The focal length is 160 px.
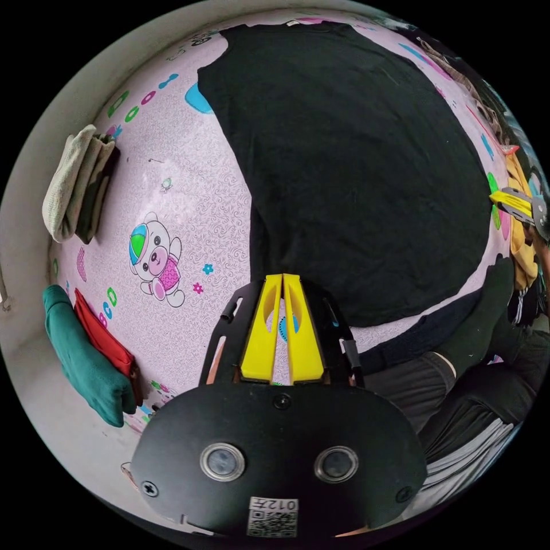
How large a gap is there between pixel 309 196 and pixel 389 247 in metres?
0.115

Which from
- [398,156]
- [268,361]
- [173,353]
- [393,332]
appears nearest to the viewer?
[268,361]

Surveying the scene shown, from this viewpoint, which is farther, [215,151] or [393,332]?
[393,332]

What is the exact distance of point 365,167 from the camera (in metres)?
0.147

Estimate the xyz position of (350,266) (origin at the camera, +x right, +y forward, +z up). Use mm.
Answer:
(85, 179, 16)

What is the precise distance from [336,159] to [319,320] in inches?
6.96

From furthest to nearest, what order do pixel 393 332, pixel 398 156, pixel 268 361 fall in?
pixel 393 332 > pixel 398 156 > pixel 268 361

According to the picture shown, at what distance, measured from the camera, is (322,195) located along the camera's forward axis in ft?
0.529

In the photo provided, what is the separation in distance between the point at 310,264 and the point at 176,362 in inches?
11.63

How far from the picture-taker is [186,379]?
259 millimetres

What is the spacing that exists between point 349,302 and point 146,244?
0.981 ft

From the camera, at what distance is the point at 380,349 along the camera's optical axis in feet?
0.671

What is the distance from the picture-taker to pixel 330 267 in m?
0.182

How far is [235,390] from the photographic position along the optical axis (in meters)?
0.050

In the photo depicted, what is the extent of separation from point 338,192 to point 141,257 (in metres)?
0.293

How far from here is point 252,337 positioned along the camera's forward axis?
76mm

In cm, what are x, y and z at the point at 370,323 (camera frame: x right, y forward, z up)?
(12.8, 19.7, -6.1)

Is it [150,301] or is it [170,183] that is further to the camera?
[150,301]

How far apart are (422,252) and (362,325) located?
0.429 feet

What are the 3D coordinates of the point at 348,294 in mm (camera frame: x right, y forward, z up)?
(86, 189, -18)

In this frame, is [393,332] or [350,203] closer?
[350,203]

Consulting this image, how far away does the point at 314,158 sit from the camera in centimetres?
15.0

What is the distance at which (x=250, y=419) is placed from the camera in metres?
0.041
